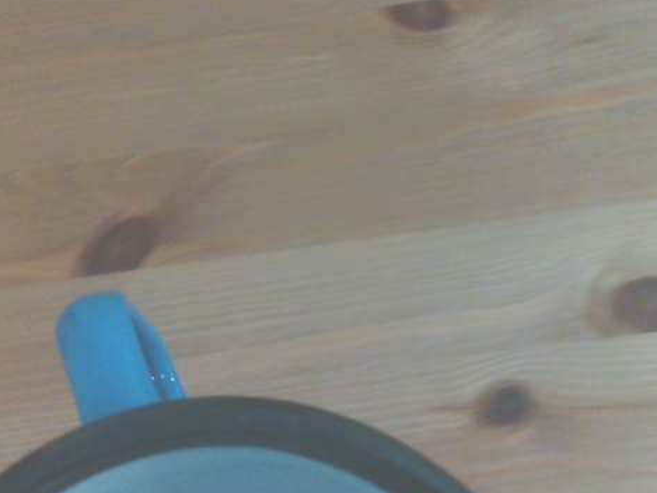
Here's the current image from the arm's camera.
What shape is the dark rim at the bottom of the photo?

A curved arc, part of a circle

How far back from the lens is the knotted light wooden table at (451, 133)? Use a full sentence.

The knotted light wooden table at (451, 133) is at a depth of 319 millimetres.

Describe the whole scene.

A blue mug with a dark rim is partly visible at the bottom of the view, with its handle pointing up and to the left. It is seen against a light wooden surface with visible grain and several dark knots. Nothing else is on the visible part of the wood.

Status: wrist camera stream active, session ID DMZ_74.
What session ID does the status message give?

The session ID is DMZ_74.

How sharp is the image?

The image is soft and slightly blurry, with some grain.

